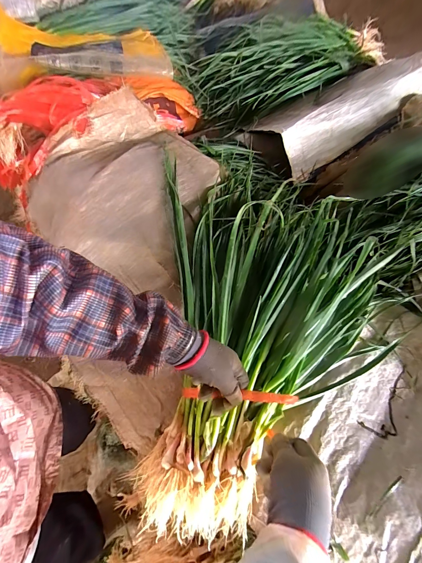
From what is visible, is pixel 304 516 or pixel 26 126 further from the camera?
pixel 26 126

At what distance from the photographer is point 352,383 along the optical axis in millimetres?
508

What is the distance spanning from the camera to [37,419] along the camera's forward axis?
0.570 meters

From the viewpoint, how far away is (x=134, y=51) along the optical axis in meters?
0.711

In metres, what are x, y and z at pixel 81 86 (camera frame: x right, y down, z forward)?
(-0.306, -0.458, 0.629)

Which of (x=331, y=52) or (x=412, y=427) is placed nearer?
(x=412, y=427)

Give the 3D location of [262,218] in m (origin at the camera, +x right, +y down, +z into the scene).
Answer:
(0.099, -0.122, 0.519)

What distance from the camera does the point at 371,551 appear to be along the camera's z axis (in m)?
0.389

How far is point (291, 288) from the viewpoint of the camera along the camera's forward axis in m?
0.485

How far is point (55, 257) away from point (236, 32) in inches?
33.65

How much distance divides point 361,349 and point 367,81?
730 mm

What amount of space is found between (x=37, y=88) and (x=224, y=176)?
0.500m

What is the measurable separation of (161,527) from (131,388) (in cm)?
22.0

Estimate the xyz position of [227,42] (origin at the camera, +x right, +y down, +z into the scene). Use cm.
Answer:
(4.7, -69.0, 77.2)

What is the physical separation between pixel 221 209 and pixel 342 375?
41.3cm

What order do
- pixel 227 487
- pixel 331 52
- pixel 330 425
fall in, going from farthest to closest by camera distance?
pixel 331 52, pixel 330 425, pixel 227 487

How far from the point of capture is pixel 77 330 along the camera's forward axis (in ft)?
0.957

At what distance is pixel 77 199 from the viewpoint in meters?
0.576

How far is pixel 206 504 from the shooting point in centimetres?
40.0

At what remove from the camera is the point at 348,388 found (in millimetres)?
504

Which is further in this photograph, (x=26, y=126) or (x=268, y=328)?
(x=26, y=126)

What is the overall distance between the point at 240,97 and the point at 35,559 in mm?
1175

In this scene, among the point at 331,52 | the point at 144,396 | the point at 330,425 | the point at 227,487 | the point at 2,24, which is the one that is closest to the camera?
the point at 227,487
